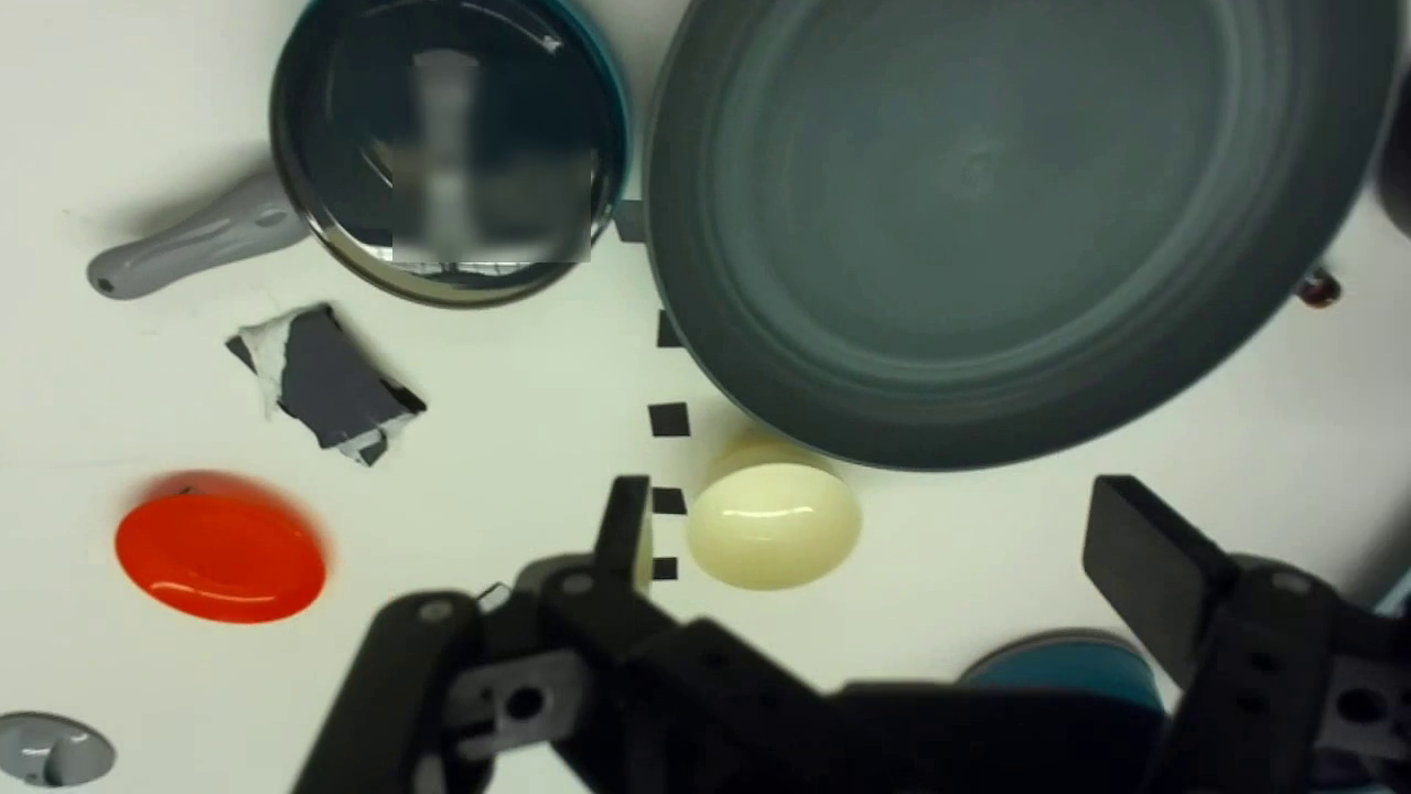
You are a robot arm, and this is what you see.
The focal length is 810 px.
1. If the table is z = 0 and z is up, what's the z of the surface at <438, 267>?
29 millimeters
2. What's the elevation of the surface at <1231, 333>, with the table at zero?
53 millimeters
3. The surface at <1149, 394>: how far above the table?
49 millimeters
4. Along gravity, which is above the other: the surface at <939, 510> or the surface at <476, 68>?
The surface at <476, 68>
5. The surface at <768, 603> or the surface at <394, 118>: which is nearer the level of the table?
The surface at <768, 603>
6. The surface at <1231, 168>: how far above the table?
25 millimeters
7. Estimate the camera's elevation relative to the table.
302 millimeters
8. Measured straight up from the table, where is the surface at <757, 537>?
23 millimeters
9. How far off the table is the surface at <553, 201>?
27 millimeters
